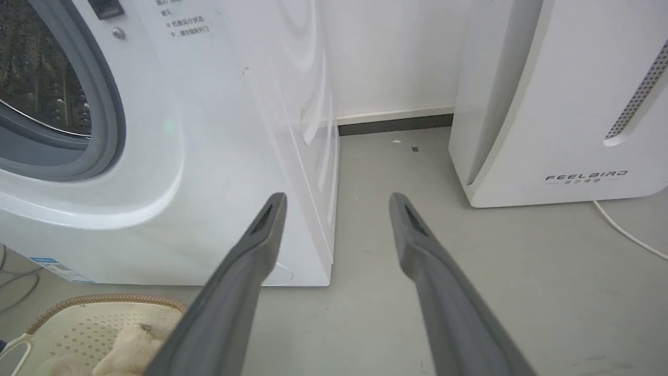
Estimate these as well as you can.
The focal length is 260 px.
### What's the distance between pixel (x=207, y=264) and pixel (x=612, y=134) in metres? Use a full sentence.
The Euclidean distance from pixel (x=207, y=264) to pixel (x=612, y=134) measures 0.697 meters.

### I'd like the distance from the camera to the white FEELBIRD appliance at (x=563, y=104). Measure in metres. Use a full sentence.
The estimated depth of the white FEELBIRD appliance at (x=563, y=104) from the camera is 0.357 meters.

### Estimate the distance from the camera to pixel (x=80, y=257). Measure in metres. Use a full sentence.
Pixel (x=80, y=257) has a depth from the camera of 0.456 meters.

### How far does pixel (x=612, y=134) lie from the point of view of this shot in metres? Use a full sentence.
From where the picture was taken, pixel (x=612, y=134) is about 0.388 meters away.

### Quick one: depth of pixel (x=71, y=181) in metres? Use a full sentence.
Pixel (x=71, y=181) is at a depth of 0.331 meters.

### From the camera's point of view, is pixel (x=78, y=40) or pixel (x=207, y=264) farther away? Use a full sentence.
Comparing how far pixel (x=207, y=264) and pixel (x=78, y=40) are from the camera, the farther is pixel (x=207, y=264).

